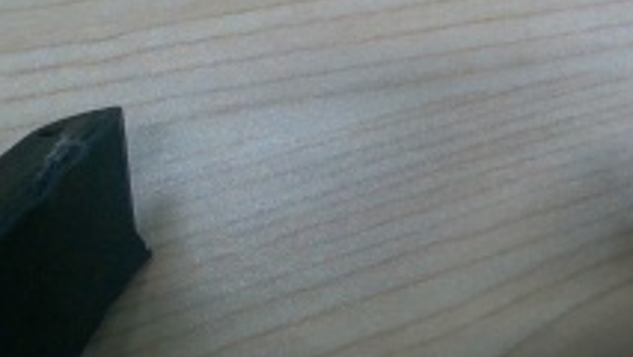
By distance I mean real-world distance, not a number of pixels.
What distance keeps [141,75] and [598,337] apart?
0.087 metres

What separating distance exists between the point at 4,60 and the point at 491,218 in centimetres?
9.0

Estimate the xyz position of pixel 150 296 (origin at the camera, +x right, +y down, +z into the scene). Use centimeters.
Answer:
(-2.5, 1.8, 10.1)

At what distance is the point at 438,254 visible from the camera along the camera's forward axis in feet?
0.334

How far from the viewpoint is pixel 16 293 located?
0.066 meters

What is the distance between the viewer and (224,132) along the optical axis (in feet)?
0.364

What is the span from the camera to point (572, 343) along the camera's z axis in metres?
0.096

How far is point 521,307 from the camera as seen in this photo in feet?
0.323

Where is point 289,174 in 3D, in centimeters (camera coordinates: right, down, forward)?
(-0.4, -0.1, 10.8)

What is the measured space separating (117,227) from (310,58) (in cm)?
4.8

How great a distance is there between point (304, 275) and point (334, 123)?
0.026m

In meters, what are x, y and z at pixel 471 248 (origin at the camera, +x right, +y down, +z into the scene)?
(0.024, 0.011, 0.102)

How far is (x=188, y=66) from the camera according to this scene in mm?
115

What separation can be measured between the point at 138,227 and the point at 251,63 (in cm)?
3.4

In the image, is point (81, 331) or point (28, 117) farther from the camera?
point (28, 117)

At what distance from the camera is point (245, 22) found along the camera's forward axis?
119 millimetres

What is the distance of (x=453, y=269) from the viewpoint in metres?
0.101

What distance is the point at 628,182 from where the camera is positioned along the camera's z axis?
10.5 centimetres

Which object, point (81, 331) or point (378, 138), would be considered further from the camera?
point (378, 138)
